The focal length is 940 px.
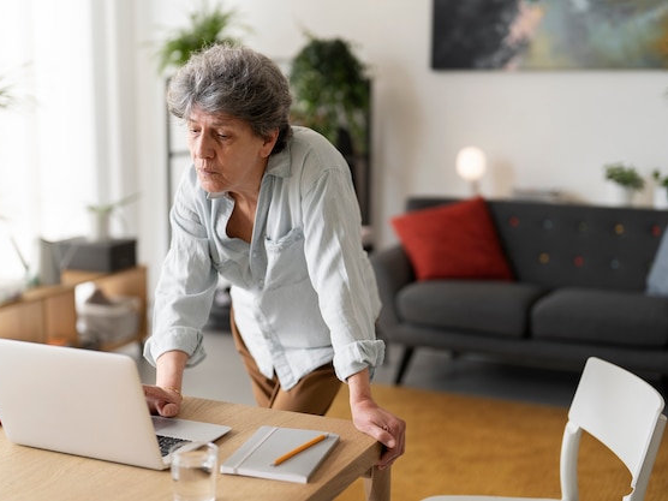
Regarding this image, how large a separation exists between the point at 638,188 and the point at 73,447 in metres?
3.51

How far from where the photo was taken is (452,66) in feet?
16.1

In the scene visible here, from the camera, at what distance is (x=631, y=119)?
4.63m

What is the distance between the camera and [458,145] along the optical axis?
4.98 metres

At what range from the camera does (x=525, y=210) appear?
447 centimetres

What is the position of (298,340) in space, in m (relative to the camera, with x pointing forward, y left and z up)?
(2.11, 0.08, -0.20)

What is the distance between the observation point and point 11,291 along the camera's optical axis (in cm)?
381

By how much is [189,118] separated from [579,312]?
2.46 meters

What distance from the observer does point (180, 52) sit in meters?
4.89

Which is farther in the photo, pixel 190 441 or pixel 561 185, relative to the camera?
pixel 561 185

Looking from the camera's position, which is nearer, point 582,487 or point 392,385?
point 582,487

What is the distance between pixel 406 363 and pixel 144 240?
214 cm

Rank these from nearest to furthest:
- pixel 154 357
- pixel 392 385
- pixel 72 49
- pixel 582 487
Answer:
1. pixel 154 357
2. pixel 582 487
3. pixel 392 385
4. pixel 72 49

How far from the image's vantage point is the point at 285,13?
5.24m

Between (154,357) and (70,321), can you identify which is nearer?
(154,357)

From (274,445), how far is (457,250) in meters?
2.87

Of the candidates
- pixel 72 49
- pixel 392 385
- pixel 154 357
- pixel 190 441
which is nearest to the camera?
pixel 190 441

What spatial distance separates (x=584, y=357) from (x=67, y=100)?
9.54 feet

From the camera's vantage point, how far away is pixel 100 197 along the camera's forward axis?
5141 mm

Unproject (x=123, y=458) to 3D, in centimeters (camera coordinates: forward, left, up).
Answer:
(153, 35, -34)

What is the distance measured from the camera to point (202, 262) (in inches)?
79.7

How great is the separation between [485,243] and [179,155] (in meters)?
1.88

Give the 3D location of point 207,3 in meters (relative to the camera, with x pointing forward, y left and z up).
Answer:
(5.32, 0.72, 1.40)
